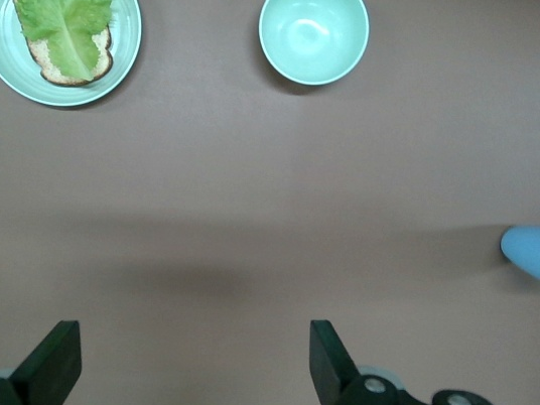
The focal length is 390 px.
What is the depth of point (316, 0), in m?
0.496
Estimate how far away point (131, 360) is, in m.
0.562
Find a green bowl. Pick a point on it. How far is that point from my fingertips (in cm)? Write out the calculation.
Where the fingertips would meet: pixel (196, 329), depth ≈ 16.4 cm
Green bowl: pixel (314, 23), depth ≈ 51.0 cm
Ahead = object depth − fingertip depth = 51.0 − 16.4 = 34.6 cm
Right of the fingertips ≈ 13.4 cm
Down from the fingertips ≈ -27.0 cm
Total distance = √(ahead² + right² + down²) = √(34.6² + 13.4² + (-27.0)²) = 45.9 cm
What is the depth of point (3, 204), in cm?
52.6
